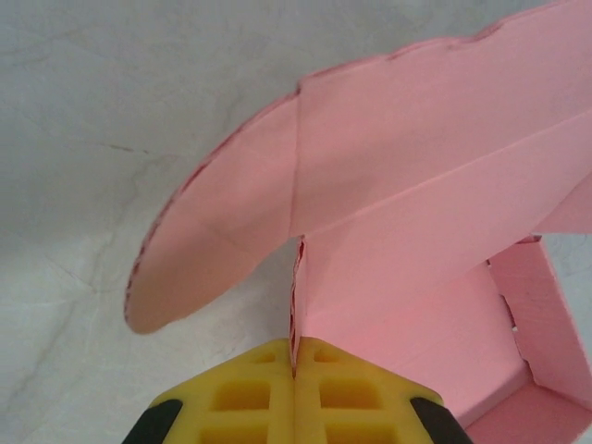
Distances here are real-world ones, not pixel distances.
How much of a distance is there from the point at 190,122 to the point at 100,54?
5.2 centimetres

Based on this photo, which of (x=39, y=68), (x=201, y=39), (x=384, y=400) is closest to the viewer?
(x=384, y=400)

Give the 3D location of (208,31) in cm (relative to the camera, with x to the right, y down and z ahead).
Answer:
(-4.4, -10.3, 19.3)

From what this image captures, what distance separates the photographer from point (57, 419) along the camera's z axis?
0.157 metres

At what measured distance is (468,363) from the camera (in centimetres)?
22.6

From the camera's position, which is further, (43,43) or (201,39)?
(201,39)

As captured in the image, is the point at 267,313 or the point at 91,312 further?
the point at 267,313

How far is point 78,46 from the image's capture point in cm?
17.0

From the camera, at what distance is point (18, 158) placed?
0.521ft

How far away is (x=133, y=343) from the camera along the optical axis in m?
0.170

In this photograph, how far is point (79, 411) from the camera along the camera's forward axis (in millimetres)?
160

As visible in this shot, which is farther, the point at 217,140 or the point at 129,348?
the point at 217,140

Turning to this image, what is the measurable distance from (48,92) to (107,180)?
1.85 inches

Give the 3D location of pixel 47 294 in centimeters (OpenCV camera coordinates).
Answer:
(-10.8, 3.2, 15.9)

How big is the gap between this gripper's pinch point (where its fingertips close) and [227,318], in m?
0.100

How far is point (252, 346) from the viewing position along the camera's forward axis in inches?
7.49

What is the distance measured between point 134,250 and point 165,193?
0.031 metres

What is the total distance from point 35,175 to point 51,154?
0.038ft

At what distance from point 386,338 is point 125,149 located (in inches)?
6.75

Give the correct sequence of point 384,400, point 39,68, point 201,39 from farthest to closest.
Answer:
point 201,39 > point 39,68 > point 384,400

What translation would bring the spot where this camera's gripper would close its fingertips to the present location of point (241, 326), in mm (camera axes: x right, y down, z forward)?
(-26, 19, 96)

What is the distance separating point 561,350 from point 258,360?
22.0cm

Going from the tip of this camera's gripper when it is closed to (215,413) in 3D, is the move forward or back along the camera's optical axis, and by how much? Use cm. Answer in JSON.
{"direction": "back", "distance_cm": 3.3}

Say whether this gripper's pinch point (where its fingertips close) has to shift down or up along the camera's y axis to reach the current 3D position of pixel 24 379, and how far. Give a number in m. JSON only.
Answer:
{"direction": "down", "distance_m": 0.032}

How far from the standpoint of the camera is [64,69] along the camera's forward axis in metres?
0.168

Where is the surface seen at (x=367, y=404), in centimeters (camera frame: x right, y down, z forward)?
(1.5, 3.5, 7.0)

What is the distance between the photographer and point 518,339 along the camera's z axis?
237 millimetres
